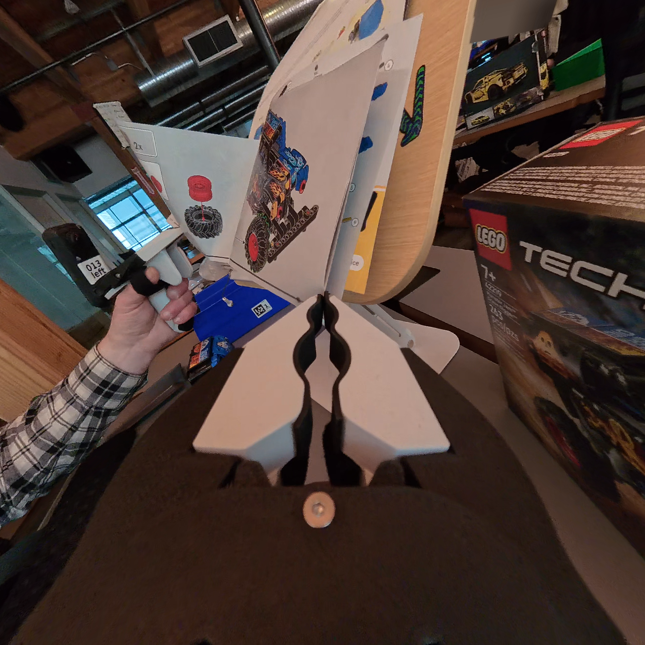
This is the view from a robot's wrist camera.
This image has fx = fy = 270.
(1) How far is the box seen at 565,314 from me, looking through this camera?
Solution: roughly 11.3 centimetres
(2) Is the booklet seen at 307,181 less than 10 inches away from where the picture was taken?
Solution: yes
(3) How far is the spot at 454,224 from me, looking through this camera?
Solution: roughly 215.7 centimetres
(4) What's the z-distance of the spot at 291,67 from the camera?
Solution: roughly 31.3 centimetres
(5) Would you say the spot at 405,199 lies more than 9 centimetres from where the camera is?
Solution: yes
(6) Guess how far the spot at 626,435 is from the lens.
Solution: roughly 11.2 centimetres
